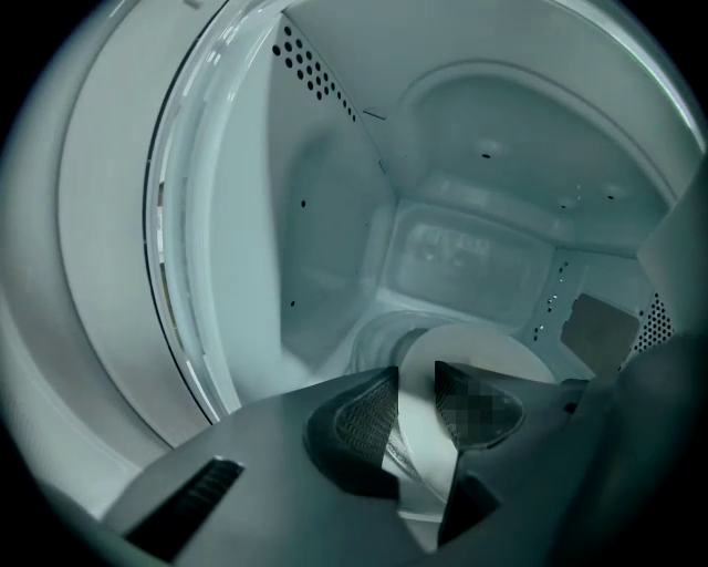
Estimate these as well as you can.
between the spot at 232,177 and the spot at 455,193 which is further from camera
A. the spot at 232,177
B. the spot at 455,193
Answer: B. the spot at 455,193
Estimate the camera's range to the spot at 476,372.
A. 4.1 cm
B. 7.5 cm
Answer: B. 7.5 cm
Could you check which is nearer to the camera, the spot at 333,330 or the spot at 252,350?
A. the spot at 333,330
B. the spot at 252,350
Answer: B. the spot at 252,350
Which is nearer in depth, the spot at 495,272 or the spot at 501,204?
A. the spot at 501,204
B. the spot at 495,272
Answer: A. the spot at 501,204
